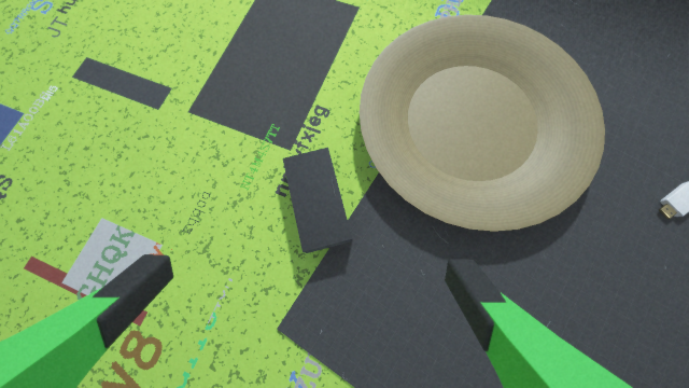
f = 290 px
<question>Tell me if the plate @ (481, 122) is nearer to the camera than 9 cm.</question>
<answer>no</answer>
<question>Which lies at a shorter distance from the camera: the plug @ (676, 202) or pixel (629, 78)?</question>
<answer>the plug @ (676, 202)</answer>
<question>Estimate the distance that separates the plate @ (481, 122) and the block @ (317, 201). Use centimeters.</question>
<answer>13.6 cm</answer>
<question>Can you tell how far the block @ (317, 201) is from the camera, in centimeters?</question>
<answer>18.7 cm</answer>
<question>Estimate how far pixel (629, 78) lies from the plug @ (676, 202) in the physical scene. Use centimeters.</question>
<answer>10.1 cm</answer>
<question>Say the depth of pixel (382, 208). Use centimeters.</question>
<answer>20.2 cm</answer>
